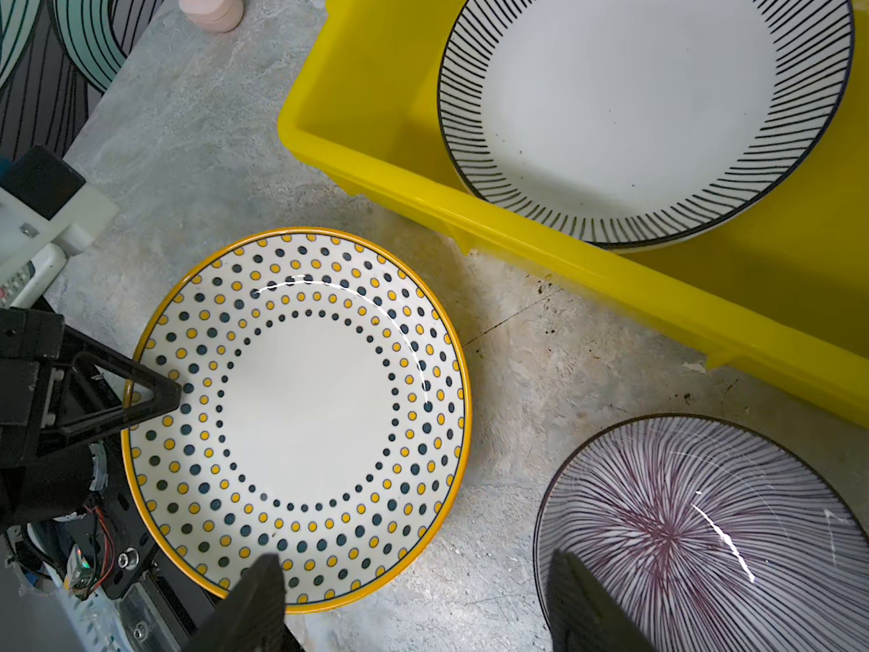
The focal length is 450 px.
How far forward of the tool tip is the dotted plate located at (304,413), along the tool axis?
175mm from the fingertips.
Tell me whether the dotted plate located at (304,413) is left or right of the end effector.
I'd say left.
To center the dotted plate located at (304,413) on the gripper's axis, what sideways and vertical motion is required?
Shift 68mm left and 93mm down.
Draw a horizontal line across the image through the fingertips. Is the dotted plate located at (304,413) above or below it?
In the image, the dotted plate located at (304,413) is above the fingertips.
